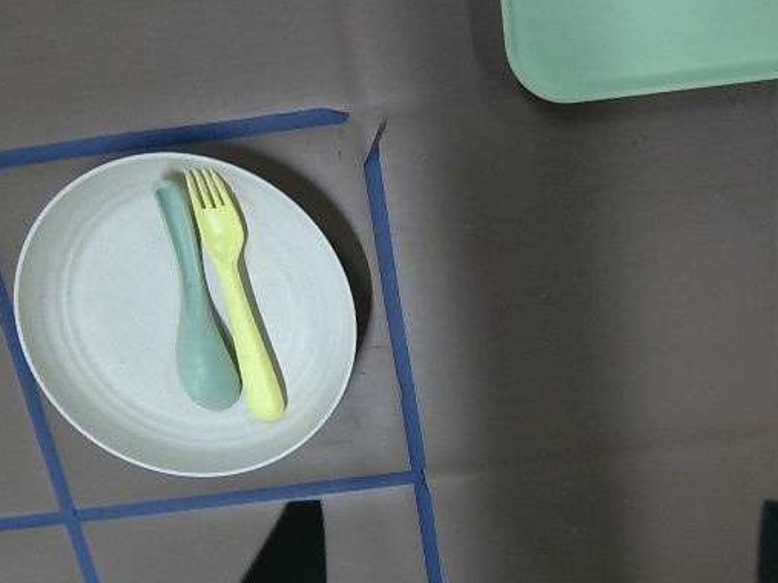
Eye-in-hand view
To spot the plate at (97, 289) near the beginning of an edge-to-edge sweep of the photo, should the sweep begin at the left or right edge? left
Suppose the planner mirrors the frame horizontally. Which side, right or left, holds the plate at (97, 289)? right
